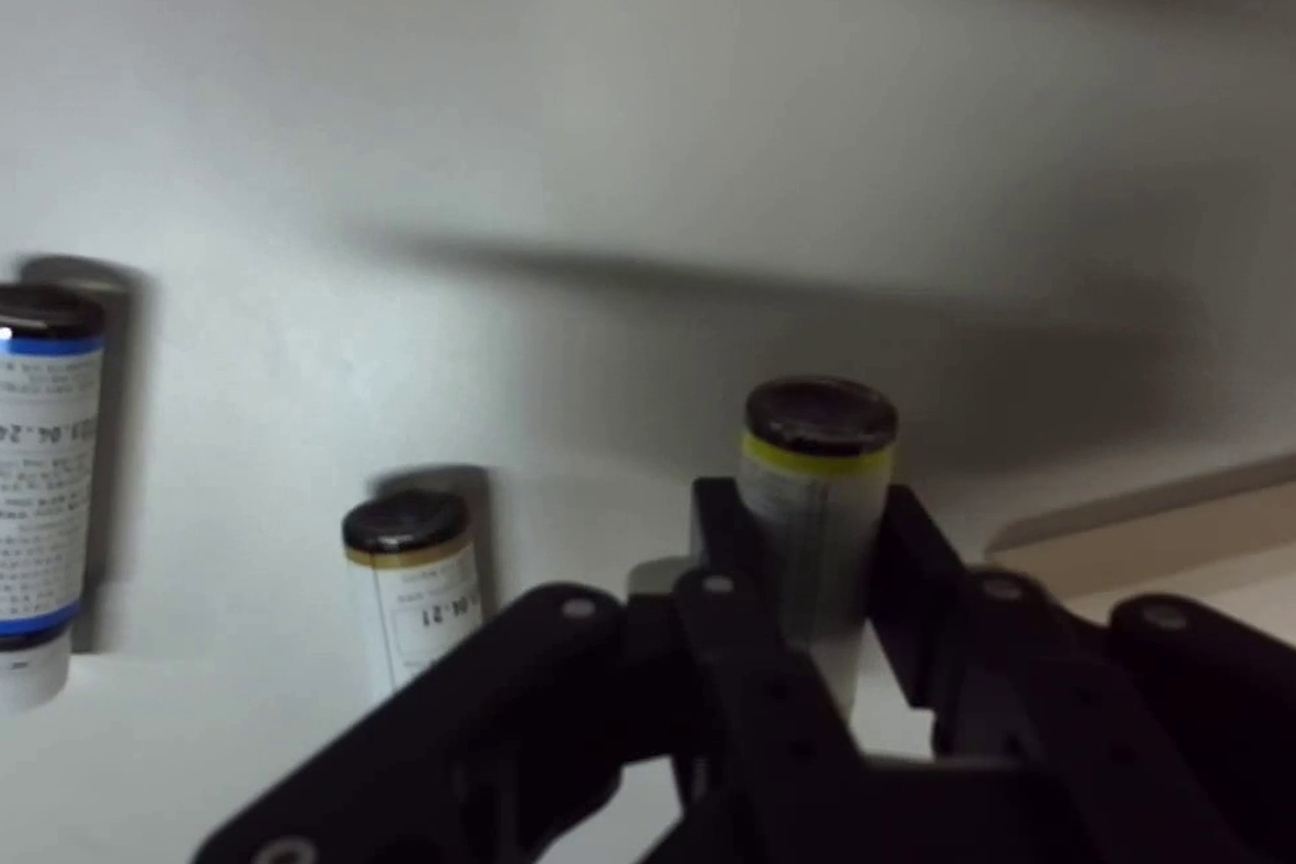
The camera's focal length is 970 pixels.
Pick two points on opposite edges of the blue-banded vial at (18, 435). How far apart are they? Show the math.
Real span: about 8.1 cm
Edges: (9, 712), (24, 285)
Span in pixels = sqrt((24 - 9)^2 + (712 - 285)^2) = 427 px
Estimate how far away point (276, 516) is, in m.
0.193
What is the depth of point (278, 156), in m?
0.173
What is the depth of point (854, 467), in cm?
14.1
